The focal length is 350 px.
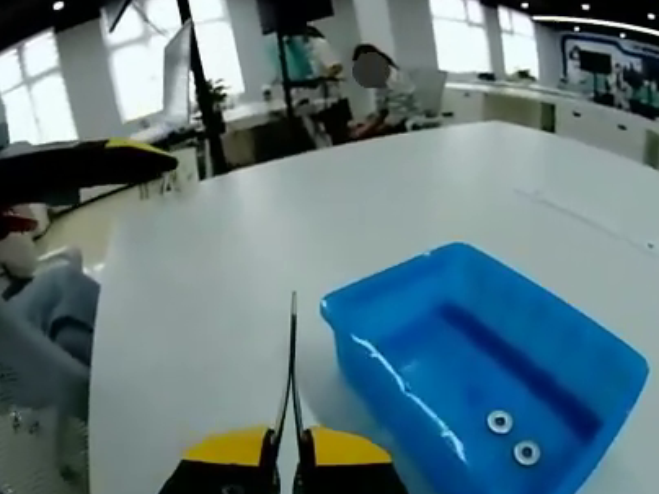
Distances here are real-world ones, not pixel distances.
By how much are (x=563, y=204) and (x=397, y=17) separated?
3864 millimetres

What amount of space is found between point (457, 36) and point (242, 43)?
11.329 feet

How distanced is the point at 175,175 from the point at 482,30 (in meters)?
6.44

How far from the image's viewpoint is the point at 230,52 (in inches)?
150.02

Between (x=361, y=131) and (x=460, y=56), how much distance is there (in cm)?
412.5

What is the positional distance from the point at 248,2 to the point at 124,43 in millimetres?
1689

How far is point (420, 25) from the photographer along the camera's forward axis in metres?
3.43

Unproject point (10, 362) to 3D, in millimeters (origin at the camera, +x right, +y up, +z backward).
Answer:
(-227, -83, -157)

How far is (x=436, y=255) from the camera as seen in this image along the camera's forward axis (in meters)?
0.24

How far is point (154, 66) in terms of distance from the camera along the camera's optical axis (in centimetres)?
340.0

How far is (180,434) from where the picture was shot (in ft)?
0.57

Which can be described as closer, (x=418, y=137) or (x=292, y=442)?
(x=292, y=442)

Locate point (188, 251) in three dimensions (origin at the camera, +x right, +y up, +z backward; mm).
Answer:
(-171, -5, -395)

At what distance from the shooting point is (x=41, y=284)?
0.62 meters

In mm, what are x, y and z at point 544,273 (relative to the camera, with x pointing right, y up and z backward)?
(208, -22, -286)

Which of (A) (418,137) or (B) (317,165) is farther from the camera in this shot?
(A) (418,137)

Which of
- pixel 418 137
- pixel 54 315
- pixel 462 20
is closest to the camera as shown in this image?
pixel 54 315

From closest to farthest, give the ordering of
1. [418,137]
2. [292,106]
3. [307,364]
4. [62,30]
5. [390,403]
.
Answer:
[390,403] → [307,364] → [418,137] → [292,106] → [62,30]

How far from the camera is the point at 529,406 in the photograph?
0.17 m

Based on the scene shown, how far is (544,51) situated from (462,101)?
190.98 inches

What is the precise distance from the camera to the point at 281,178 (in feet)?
2.02

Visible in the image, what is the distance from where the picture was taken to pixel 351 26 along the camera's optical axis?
162.63 inches

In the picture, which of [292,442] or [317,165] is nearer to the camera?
[292,442]
